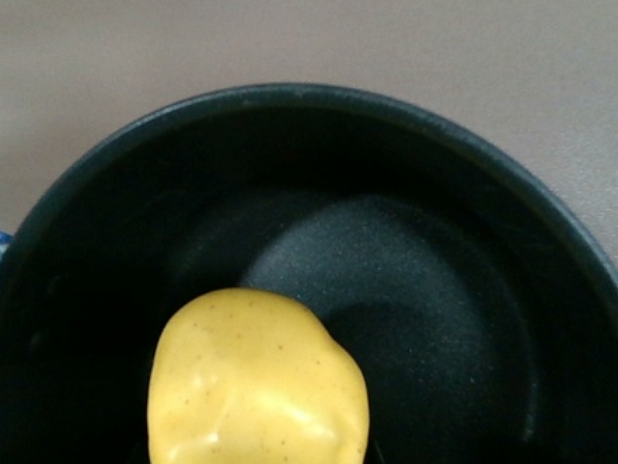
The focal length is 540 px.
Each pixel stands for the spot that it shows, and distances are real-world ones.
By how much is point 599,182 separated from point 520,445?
0.093m

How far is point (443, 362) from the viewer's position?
0.191m

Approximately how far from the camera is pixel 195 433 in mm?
117

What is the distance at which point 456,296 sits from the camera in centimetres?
19.1

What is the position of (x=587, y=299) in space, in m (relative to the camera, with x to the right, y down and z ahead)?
(0.059, 0.014, 0.116)

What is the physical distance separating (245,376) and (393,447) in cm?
9.7

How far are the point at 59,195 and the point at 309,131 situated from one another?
0.211 ft

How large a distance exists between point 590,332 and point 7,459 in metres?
0.156

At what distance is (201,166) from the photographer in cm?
16.0

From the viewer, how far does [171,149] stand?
13.9cm

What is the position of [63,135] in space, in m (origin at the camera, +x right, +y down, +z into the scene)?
(-0.106, -0.042, 0.234)

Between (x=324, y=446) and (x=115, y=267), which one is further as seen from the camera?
(x=115, y=267)

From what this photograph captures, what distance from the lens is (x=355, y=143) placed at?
14.4 centimetres

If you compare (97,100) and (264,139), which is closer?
(264,139)

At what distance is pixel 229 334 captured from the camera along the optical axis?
128 millimetres

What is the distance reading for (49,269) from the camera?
14.8cm

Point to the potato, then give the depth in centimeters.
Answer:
(258,443), 11.6 centimeters

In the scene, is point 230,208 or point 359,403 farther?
point 230,208
